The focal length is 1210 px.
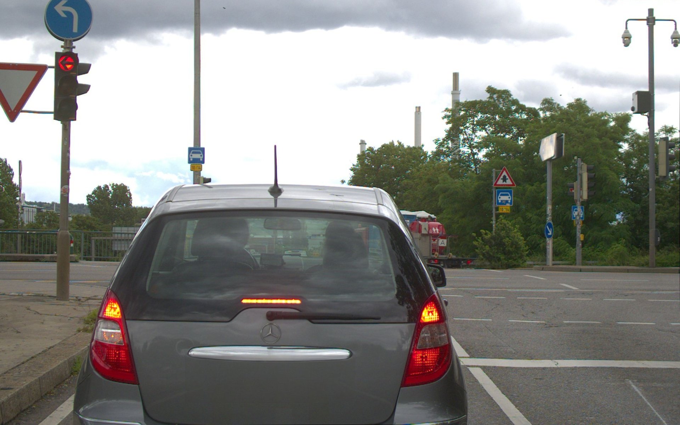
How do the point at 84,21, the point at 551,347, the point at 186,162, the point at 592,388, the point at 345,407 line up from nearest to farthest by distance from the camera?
the point at 345,407 < the point at 592,388 < the point at 551,347 < the point at 84,21 < the point at 186,162

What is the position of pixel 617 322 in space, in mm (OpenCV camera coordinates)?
(3654, 1482, 15822)

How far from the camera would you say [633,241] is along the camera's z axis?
1963 inches

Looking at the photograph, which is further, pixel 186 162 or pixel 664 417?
pixel 186 162

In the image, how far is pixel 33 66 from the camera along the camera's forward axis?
15.3 m

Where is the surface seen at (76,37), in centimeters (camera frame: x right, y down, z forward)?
(-329, -214, 1529)

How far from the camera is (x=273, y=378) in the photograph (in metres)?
5.13

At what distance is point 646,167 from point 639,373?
45367 mm

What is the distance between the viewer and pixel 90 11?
50.5 ft

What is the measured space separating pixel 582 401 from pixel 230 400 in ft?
15.5

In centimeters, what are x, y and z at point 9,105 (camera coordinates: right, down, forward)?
(-399, -124, 1475)

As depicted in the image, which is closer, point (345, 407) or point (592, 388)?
point (345, 407)

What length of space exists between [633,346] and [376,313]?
8.38 m

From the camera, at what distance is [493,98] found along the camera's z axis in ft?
242

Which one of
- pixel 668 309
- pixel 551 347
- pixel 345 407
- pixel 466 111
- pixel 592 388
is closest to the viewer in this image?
pixel 345 407

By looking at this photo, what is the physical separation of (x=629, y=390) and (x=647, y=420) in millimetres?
1364

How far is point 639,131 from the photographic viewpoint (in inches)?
2312

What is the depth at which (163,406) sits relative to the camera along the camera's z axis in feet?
16.6

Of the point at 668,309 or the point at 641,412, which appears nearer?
the point at 641,412

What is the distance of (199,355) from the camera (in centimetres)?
507

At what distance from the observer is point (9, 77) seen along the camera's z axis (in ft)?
49.3

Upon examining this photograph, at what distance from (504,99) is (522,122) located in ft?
12.8

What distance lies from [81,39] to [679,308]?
961 cm
